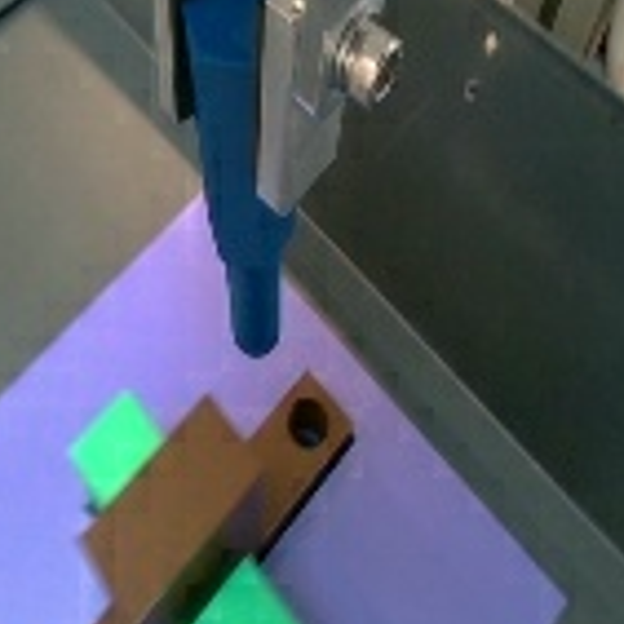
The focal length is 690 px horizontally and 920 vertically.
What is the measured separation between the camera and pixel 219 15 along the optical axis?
0.136 metres

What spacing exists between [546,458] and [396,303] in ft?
0.333

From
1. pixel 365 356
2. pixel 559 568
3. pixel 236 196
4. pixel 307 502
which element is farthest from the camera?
pixel 365 356

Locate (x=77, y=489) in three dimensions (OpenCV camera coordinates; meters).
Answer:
(-0.109, 0.062, 0.312)

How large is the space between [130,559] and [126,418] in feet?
0.180

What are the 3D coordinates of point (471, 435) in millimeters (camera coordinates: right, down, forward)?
(86, 51, 400)

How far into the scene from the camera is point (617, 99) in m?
0.289

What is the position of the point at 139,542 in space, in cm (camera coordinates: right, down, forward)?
(-5.8, 5.8, 22.7)

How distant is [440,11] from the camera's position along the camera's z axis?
33.0 cm

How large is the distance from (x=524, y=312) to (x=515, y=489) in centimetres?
7.5

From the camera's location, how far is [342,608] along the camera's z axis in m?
0.305

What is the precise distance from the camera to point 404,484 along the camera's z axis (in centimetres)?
32.8

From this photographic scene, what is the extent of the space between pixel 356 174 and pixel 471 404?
0.117 meters

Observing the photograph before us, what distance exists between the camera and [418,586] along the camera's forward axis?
312 millimetres

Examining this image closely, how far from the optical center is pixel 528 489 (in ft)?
1.282

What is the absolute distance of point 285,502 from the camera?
31.0 centimetres

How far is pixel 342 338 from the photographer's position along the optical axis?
1.358 feet

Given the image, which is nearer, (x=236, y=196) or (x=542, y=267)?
(x=236, y=196)

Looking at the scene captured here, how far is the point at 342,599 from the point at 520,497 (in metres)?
0.128

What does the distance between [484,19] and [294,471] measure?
0.568 ft

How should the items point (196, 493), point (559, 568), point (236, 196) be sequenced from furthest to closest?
point (559, 568) > point (196, 493) > point (236, 196)

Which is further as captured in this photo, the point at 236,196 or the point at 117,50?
the point at 117,50

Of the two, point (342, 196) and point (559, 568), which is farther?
point (342, 196)
